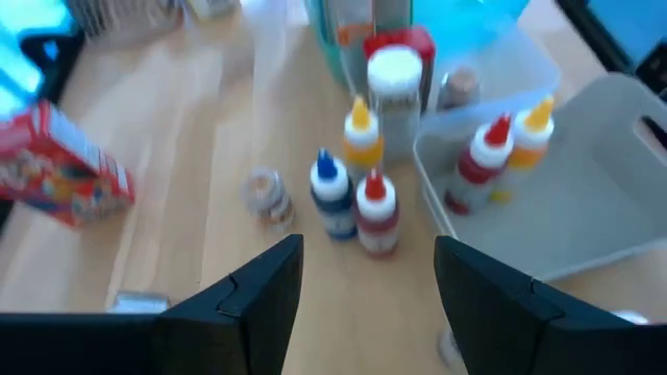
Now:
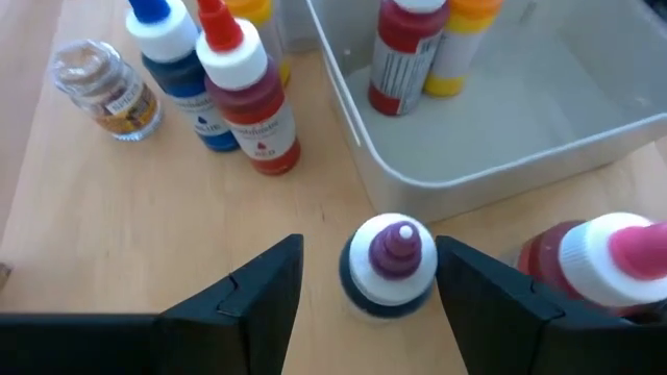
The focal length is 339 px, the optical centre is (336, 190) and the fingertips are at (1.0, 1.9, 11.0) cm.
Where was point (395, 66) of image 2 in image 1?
[470, 191]
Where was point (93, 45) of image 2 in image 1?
[266, 173]
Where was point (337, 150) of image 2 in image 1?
[423, 244]
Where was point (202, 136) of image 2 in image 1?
[330, 233]
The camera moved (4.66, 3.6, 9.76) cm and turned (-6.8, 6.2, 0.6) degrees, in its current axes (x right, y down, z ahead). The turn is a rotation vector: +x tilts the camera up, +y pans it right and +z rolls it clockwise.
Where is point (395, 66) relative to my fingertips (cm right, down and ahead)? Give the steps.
In image 1: (470, 191)
Lens distortion: small
Corrected for the turn = (470, 191) rotated by (6.8, -6.2, -0.6) degrees = (430, 150)
Disparity in y = 150 - 66 = 84 px
Pixels from centre = 150 - 190 = -40 px
Depth = (focal length * move down - pixels from centre * move ahead) / disparity = (339 * 3.6 - (-40) * 9.76) / 84 = (1220.4 - (-390.4)) / 84 = 1610.8 / 84 = 19.2 cm
Right of the camera = (x - centre x) * depth / focal length = (395 - 336) * 19.2 / 339 = 3.3 cm
Down from the camera = (y - centre y) * depth / focal length = (66 - 190) * 19.2 / 339 = -7.0 cm
Offset = (right, down, depth) - fingertips = (3.3, -7.0, 19.2) - (1.0, 1.9, 11.0) = (2.3, -8.9, 8.2) cm
Would closing now pinch that exact spot? no
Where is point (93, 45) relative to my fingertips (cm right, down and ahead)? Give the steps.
In image 1: (266, 173)
Lens distortion: small
Corrected for the turn = (266, 173) rotated by (6.8, -6.2, -0.6) degrees = (225, 132)
Disparity in x = 225 - 93 = 132 px
Pixels from centre = 225 - 336 = -111 px
Depth = (focal length * move right - pixels from centre * move ahead) / disparity = (339 * 4.66 - (-111) * 9.76) / 132 = (1579.74 - (-1083.36)) / 132 = 2663.1 / 132 = 20.2 cm
Right of the camera: about -14.7 cm
Down from the camera: about -8.8 cm
Offset = (right, down, depth) - fingertips = (-14.7, -8.8, 20.2) - (1.0, 1.9, 11.0) = (-15.7, -10.7, 9.2) cm
Would closing now pinch that exact spot? no
